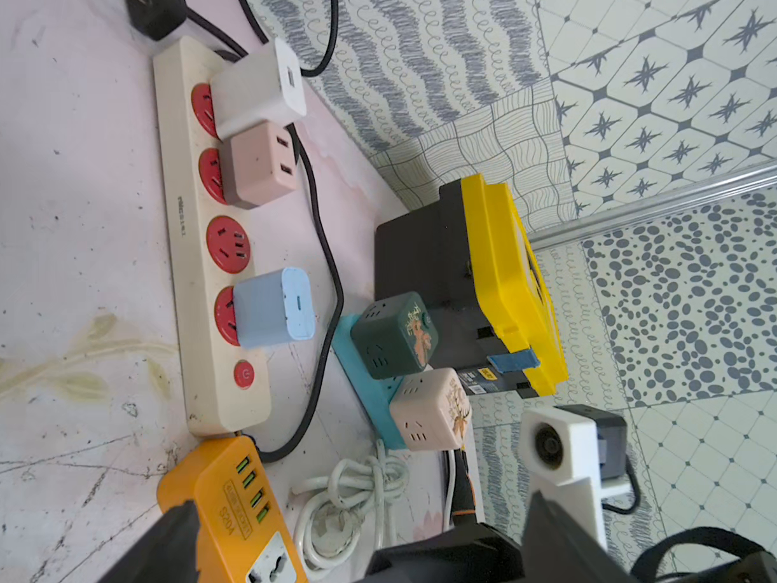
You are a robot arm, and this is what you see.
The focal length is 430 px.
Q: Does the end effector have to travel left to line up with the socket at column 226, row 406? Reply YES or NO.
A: YES
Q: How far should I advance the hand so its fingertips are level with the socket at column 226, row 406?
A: Close to 13.4 cm.
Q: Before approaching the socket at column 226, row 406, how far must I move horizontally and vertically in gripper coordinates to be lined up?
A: Move the gripper 8.1 cm left and 8.5 cm down.
